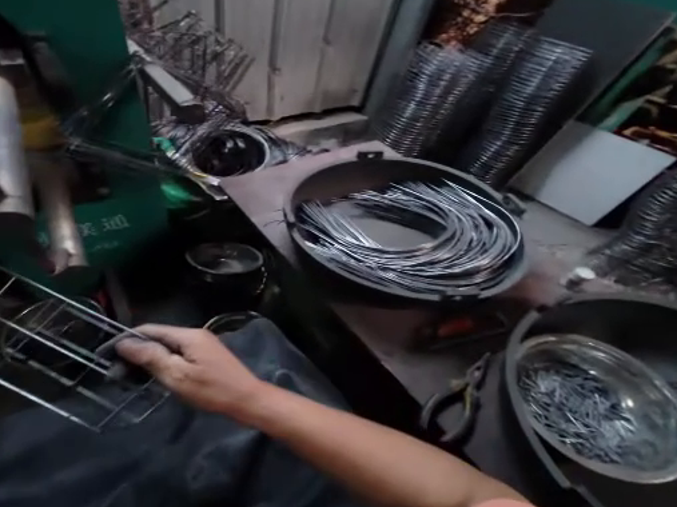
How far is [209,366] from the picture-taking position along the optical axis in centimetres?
31.4

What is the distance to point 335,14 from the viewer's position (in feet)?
4.106

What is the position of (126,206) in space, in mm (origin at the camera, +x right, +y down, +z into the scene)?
(-453, -130, 843)

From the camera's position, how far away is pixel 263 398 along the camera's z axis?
32.3 centimetres

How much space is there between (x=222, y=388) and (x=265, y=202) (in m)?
0.539

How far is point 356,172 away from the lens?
78.1cm

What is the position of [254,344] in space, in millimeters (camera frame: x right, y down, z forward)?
(-112, 153, 575)

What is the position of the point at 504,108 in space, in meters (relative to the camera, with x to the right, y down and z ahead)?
(0.573, -0.676, 1.467)

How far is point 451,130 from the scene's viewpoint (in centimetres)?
168.4

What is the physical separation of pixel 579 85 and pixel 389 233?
111.5 centimetres

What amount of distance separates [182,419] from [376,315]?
1.040 feet

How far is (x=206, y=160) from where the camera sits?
1.320 meters

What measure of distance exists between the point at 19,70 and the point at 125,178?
0.309 meters

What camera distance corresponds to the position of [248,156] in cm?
114.9

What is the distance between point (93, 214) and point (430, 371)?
0.712m

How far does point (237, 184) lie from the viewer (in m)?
0.830

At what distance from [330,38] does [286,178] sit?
0.928 meters

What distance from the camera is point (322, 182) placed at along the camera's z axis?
2.495 feet
